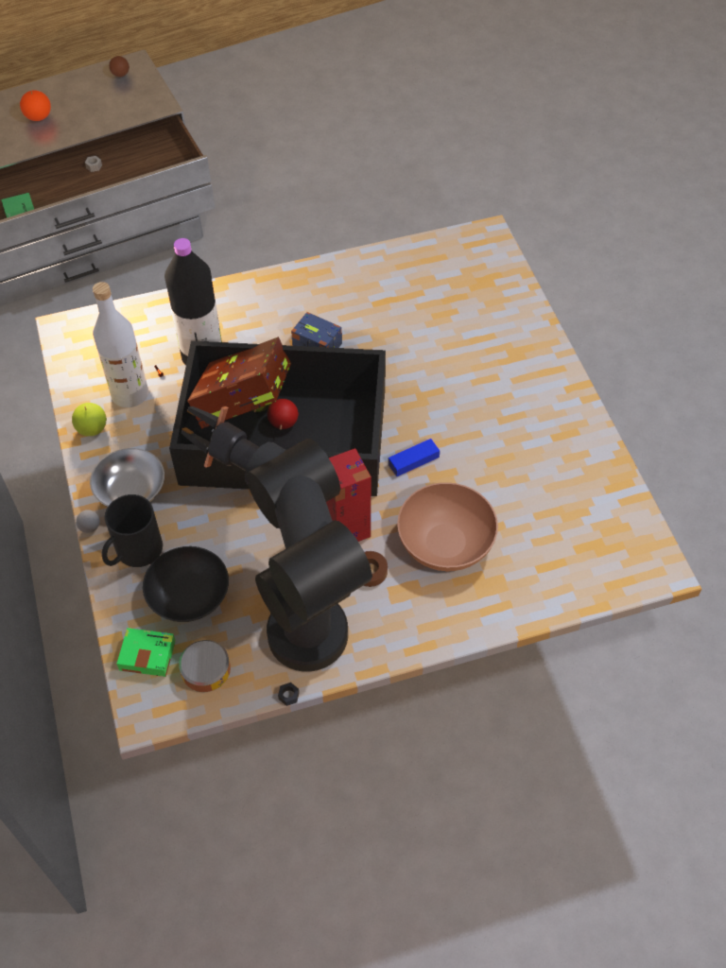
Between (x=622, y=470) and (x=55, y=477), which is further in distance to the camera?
(x=55, y=477)

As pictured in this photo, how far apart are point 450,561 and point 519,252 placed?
811mm

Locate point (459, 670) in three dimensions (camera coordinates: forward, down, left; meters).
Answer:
(2.790, 0.448, -0.232)

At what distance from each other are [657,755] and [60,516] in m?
1.609

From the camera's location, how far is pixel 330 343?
235.5cm

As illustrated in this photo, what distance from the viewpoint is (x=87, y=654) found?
2820 millimetres

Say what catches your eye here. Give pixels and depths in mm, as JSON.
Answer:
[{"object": "mug", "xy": [128, 521], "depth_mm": 2132}]

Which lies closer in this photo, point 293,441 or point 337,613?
point 337,613

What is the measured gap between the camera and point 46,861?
2.182 metres

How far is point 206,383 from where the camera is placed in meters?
2.160

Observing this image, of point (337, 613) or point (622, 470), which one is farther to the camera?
point (622, 470)

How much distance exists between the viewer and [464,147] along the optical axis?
3851mm

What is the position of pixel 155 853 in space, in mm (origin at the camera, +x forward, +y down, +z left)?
(2550, 809, 455)

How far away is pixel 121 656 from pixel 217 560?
24.1 cm

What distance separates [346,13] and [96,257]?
1.507 metres

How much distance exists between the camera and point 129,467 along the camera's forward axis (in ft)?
7.312

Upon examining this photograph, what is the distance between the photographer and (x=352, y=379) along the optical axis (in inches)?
90.90

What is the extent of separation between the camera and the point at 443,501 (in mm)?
2162
